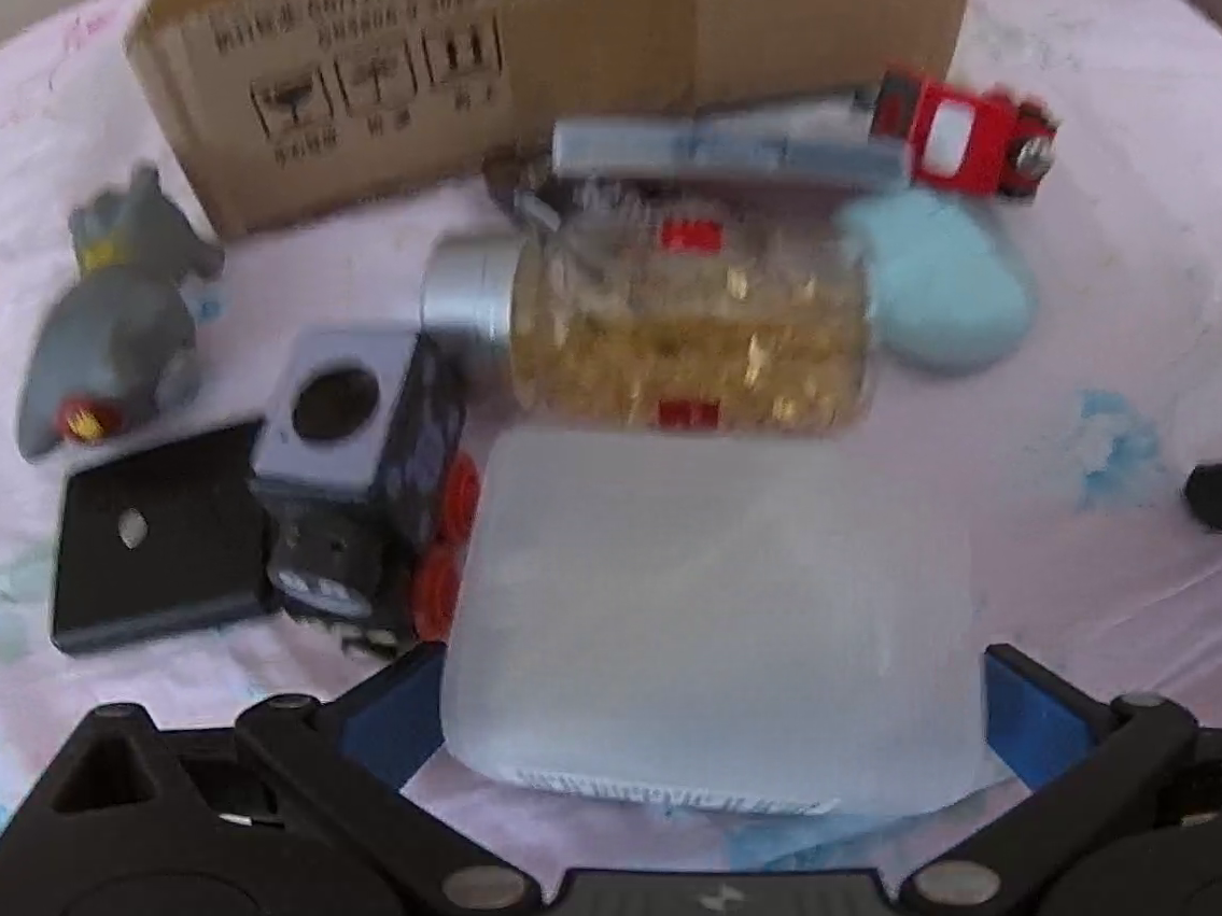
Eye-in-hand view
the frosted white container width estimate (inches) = 3.4
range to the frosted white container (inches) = 4.9
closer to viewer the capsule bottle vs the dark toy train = dark toy train
